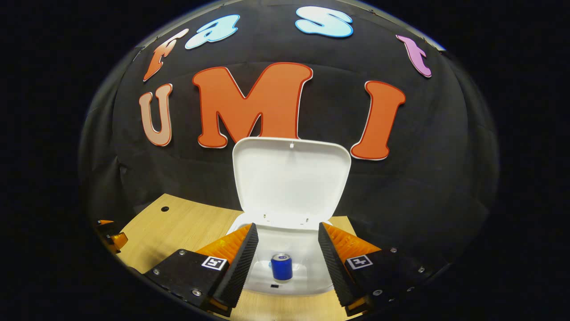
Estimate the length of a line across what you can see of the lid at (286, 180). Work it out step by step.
Actual size: about 16.8 cm
Edge pixels: (234, 177), (344, 184)
Size in the image = sqrt((344 - 234)^2 + (184 - 177)^2) = 110 px
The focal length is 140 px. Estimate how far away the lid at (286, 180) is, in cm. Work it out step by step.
Distance = focal length * actual size / size in the image = 140 * 16.8 / 110 = 21.4 cm
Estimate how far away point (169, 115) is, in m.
0.307
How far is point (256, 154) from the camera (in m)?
0.189
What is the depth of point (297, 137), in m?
0.341
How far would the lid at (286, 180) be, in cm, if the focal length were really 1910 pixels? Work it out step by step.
Distance = focal length * actual size / size in the image = 1910 * 16.8 / 110 = 291.7 cm
